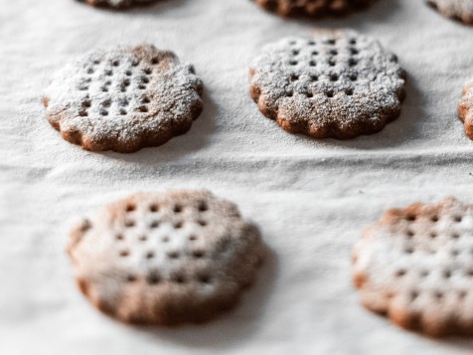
Check whether the distance from the camera to the cookie near [165, 258] exceeds 100 centimetres.
no
Range to point [50, 266]? Say it as you would aloud.
forty-one centimetres
please estimate depth for point [450, 181]
Say it as you would aloud.
forty-four centimetres
Say whether point [274, 156] is located less than 20 centimetres from the camera that shot this.
no
From where this photo was taken, how far away is point [145, 191]? Say it as you would aloud.
forty-three centimetres
I'm wondering how far the cookie near [165, 258] is from point [450, 181]. Say it as you would aloud.
ten centimetres
Now find how far point [274, 156] is from point [145, 191]. Say it as you would aloud.
five centimetres
